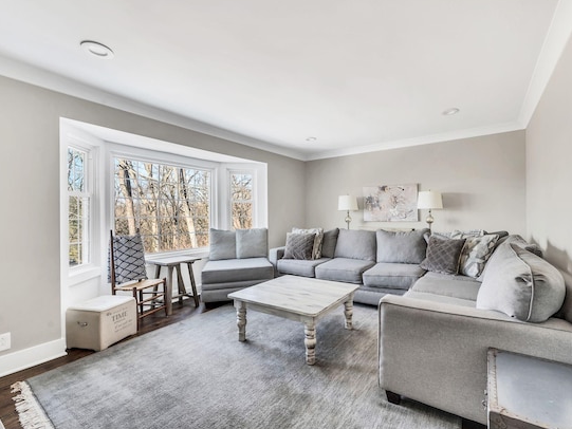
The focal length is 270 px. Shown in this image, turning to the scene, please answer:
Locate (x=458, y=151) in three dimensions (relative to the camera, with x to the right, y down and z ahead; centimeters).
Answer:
(248, -90, 370)

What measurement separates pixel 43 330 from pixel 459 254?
13.2ft

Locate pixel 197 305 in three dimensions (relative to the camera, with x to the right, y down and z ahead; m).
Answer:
(-1.11, 1.16, 3.47)

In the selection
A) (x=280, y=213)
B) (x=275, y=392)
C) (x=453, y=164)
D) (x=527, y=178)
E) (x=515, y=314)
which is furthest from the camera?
(x=280, y=213)

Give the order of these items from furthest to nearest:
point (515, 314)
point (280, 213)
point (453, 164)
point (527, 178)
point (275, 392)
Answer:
point (280, 213) > point (453, 164) > point (527, 178) > point (275, 392) > point (515, 314)

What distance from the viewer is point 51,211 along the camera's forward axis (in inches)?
94.6

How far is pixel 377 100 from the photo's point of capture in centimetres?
271

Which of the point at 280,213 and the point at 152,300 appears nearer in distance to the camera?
the point at 152,300

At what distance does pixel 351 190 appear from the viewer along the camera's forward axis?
15.4 feet

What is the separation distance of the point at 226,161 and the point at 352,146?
2125mm

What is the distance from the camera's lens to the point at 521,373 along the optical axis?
984 millimetres

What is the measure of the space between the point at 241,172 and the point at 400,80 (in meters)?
3.03

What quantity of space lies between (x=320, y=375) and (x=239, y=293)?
1.01 metres

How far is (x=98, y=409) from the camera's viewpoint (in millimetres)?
1674

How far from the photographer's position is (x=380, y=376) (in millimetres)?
1570

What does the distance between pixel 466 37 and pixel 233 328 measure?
121 inches

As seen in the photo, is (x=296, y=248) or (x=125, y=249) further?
(x=296, y=248)

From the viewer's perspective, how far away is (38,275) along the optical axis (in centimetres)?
233

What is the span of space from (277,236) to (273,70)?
3042mm

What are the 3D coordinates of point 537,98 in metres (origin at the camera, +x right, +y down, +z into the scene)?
(2.36, -1.08, 2.37)

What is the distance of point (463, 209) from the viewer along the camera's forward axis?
12.0 feet

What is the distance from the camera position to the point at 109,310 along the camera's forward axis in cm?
247

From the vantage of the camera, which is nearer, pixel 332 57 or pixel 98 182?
pixel 332 57
